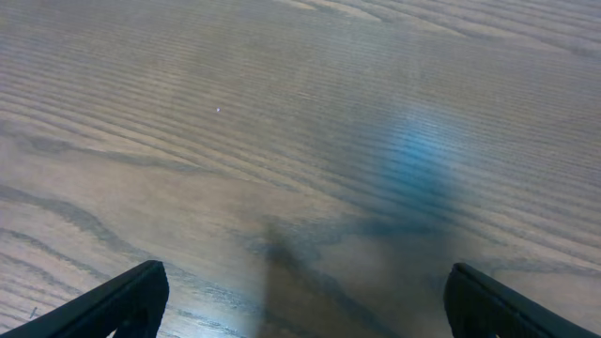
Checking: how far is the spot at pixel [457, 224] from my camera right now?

19.1 cm

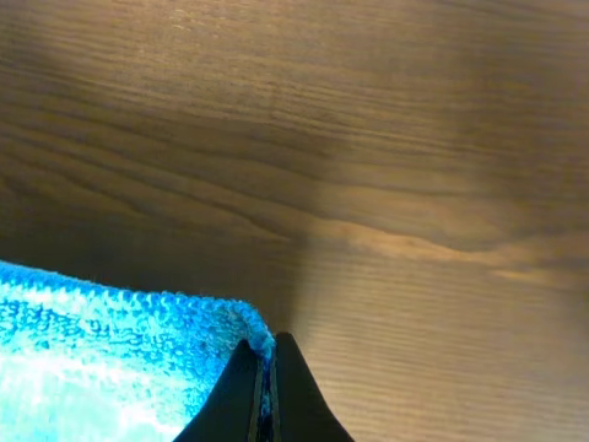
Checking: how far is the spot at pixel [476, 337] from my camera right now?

28.0 cm

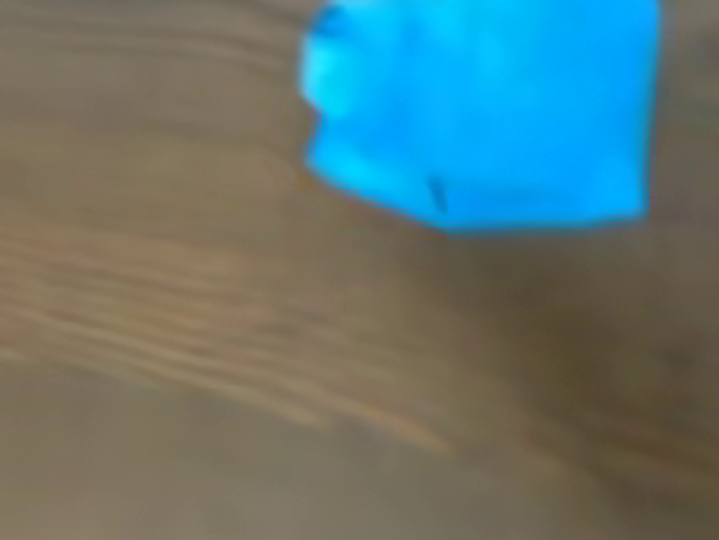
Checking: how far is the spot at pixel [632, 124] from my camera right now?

53.1 cm

